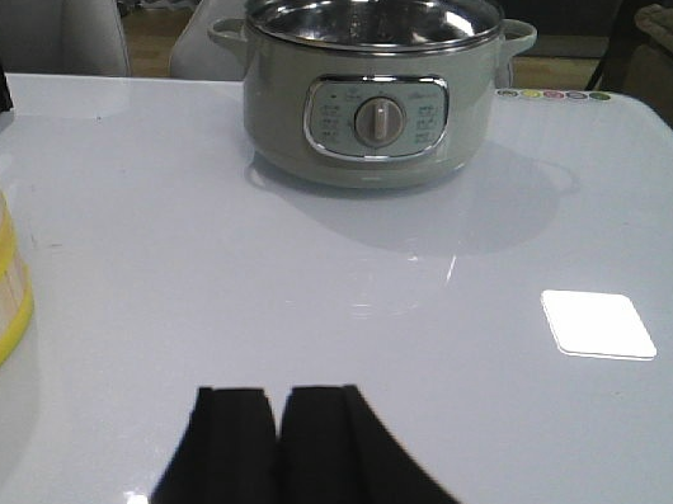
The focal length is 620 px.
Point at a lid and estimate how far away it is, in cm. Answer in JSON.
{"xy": [344, 15], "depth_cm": 65.1}
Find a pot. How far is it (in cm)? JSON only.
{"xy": [370, 76], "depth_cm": 50.3}
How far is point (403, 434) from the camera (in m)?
0.365
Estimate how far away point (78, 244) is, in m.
0.527
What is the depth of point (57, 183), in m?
0.610
